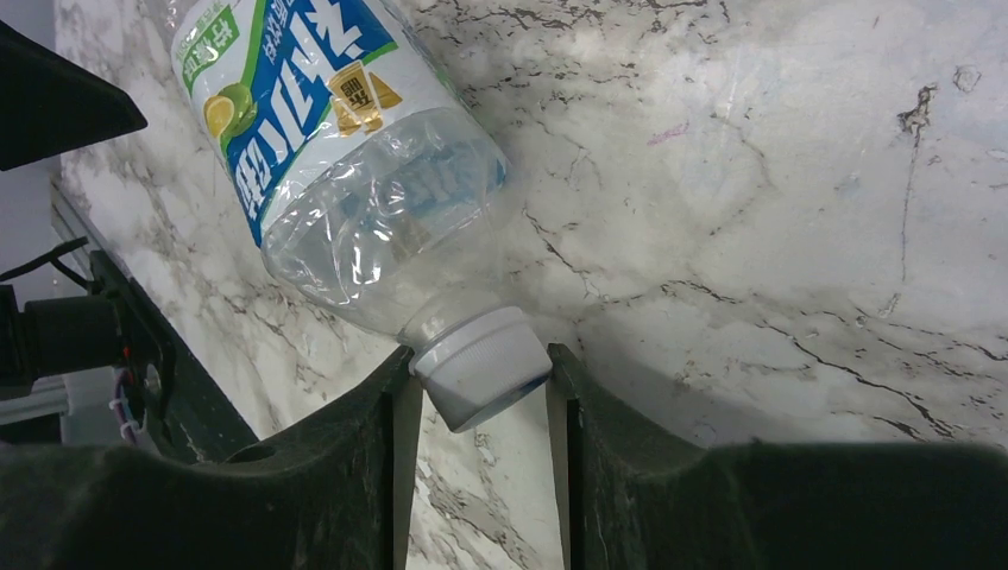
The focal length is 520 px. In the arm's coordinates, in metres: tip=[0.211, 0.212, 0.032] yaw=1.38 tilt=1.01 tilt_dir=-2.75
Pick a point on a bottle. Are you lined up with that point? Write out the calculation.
Bottle: pixel (365, 165)
Where the gripper would land if lowered straight down: (529, 341)
Gap right in the image ≈ 0.003 m
Gap up in the image ≈ 0.049 m
Image right, in the arm's axes = (cos(yaw), sin(yaw)) = (cos(1.38), sin(1.38)) = (0.190, 0.982)
Image up, in the arm's axes = (-sin(yaw), cos(yaw)) = (-0.982, 0.190)
Move = gap right × image right + gap up × image up = 0.003 × (0.190, 0.982) + 0.049 × (-0.982, 0.190) = (-0.048, 0.012) m
Goal = tip + move = (0.211, 0.212) + (-0.048, 0.012) = (0.163, 0.224) m
Length of the move = √((-0.048)² + 0.012²) = 0.049 m
Lined up (within 0.02 m)? 0.049 ≥ 0.02, so no
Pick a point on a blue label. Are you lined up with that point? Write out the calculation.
Blue label: pixel (320, 35)
Where the gripper would land if lowered straight down: (529, 341)
Gap right in the image ≈ -0.012 m
Gap up in the image ≈ 0.080 m
Image right, in the arm's axes = (cos(yaw), sin(yaw)) = (cos(1.38), sin(1.38)) = (0.190, 0.982)
Image up, in the arm's axes = (-sin(yaw), cos(yaw)) = (-0.982, 0.190)
Move = gap right × image right + gap up × image up = -0.012 × (0.190, 0.982) + 0.080 × (-0.982, 0.190) = (-0.081, 0.003) m
Goal = tip + move = (0.211, 0.212) + (-0.081, 0.003) = (0.130, 0.215) m
Length of the move = √((-0.081)² + 0.003²) = 0.081 m
Lined up (within 0.02 m)? 0.081 ≥ 0.02, so no
